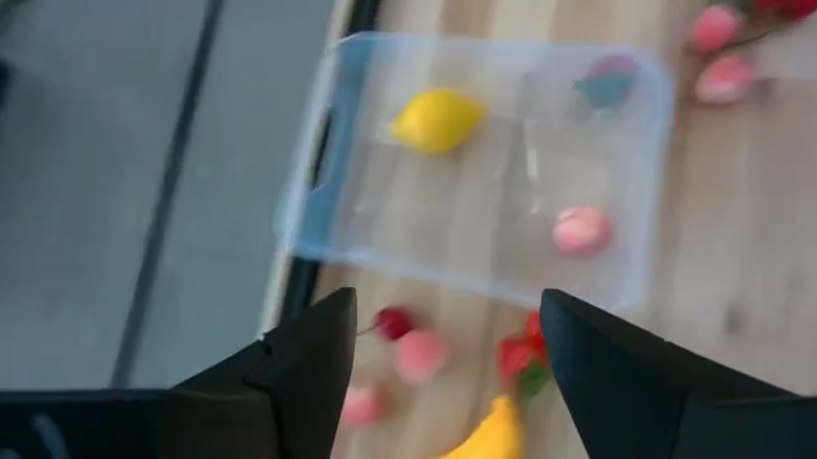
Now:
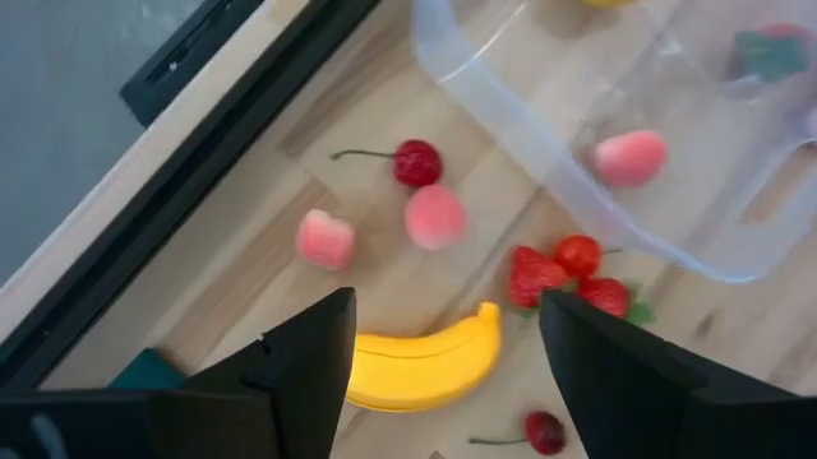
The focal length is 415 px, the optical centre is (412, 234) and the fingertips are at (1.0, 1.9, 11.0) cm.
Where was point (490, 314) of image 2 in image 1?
[502, 405]
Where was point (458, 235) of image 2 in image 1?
[446, 358]
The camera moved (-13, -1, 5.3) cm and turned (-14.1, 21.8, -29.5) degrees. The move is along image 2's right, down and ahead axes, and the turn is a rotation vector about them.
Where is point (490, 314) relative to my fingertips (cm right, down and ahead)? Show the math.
Match in image 1: (502, 405)
Lens distortion: small
With the camera's turn undone = (502, 405) rotated by (14.1, -21.8, 29.5) degrees = (281, 281)
Shift in x = 281 − 490 = -209 px
Pixels from centre = 281 − 412 = -131 px
Depth = (focal length × move right − pixels from centre × move ahead) ÷ shift = (415 × (-13) − (-131) × 5.3) ÷ (-209) = (-5395 − (-694.3)) ÷ (-209) = -4700.7 ÷ (-209) = 22.5 cm
Right of the camera = (x − centre x) × depth ÷ focal length = (490 − 412) × 22.5 ÷ 415 = 4.2 cm
Down from the camera = (y − centre y) × depth ÷ focal length = (314 − 234) × 22.5 ÷ 415 = 4.3 cm
From the fingertips = (right, down, depth) − fingertips = (4.2, 4.3, 22.5) − (1.0, 1.9, 11.0) = (3.2, 2.4, 11.5) cm
Between the fingers? no
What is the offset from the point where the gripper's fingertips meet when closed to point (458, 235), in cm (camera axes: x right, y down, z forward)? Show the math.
Match in image 1: (446, 358)
Lens distortion: small
With the camera's turn undone = (446, 358) rotated by (14.1, -21.8, 29.5) degrees = (250, 219)
Shift in x = 250 − 458 = -208 px
Pixels from centre = 250 − 412 = -162 px
Depth = (focal length × move right − pixels from centre × move ahead) ÷ shift = (415 × (-13) − (-162) × 5.3) ÷ (-208) = (-5395 − (-858.6)) ÷ (-208) = -4536.4 ÷ (-208) = 21.8 cm
Right of the camera = (x − centre x) × depth ÷ focal length = (458 − 412) × 21.8 ÷ 415 = 2.4 cm
Down from the camera = (y − centre y) × depth ÷ focal length = (235 − 234) × 21.8 ÷ 415 = 0.1 cm
From the fingertips = (right, down, depth) − fingertips = (2.4, 0.1, 21.8) − (1.0, 1.9, 11.0) = (1.4, -1.8, 10.8) cm
Between the fingers? no
